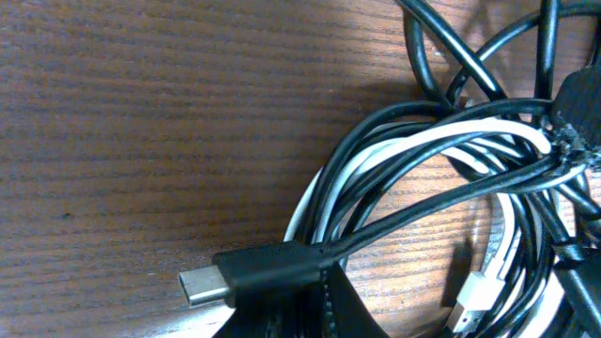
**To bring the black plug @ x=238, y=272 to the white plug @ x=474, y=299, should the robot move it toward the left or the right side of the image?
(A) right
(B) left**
A

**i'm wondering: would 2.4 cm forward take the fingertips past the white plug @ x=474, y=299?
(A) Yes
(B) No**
A

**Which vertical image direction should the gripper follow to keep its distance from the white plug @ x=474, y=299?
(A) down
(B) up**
B

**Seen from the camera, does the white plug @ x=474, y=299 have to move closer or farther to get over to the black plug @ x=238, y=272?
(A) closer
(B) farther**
A

